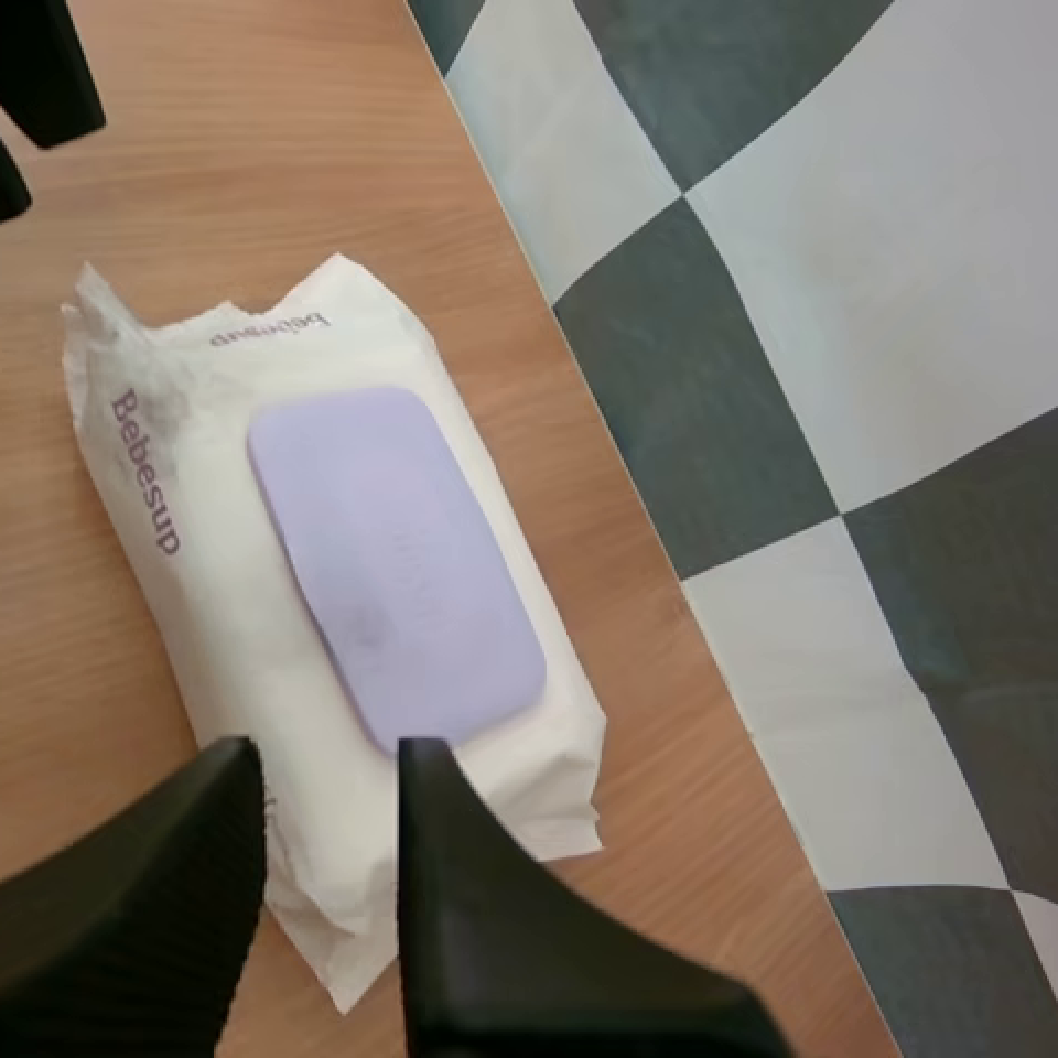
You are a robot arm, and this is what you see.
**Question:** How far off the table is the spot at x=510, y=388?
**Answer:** Its height is 0.000 m.

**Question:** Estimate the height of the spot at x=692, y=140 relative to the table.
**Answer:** Its height is 0.100 m.

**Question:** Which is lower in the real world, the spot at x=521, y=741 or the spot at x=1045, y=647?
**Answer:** It's the spot at x=521, y=741.

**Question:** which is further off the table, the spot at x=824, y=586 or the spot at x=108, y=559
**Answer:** It's the spot at x=824, y=586.

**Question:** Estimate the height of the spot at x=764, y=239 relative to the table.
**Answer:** Its height is 0.108 m.

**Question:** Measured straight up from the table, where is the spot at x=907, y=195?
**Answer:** It's 0.165 m up.

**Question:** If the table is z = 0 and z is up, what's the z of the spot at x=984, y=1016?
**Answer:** It's 0.050 m up.

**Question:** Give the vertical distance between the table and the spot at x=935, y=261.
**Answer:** Its height is 0.163 m.

